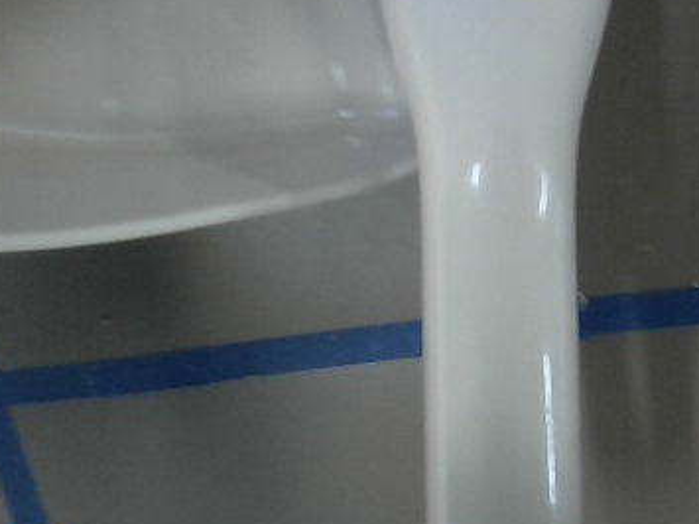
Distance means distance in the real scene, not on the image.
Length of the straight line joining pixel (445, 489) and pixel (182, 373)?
11 cm.
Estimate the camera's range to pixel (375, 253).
21 cm.
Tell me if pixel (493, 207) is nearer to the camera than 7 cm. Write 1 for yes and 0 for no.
0
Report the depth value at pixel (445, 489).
13 cm.
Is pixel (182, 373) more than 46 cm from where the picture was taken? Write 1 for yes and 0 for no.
0
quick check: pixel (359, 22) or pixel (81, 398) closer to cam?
Pixel (359, 22).
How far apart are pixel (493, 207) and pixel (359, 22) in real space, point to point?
8 cm.
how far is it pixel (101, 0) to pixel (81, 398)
10 cm.
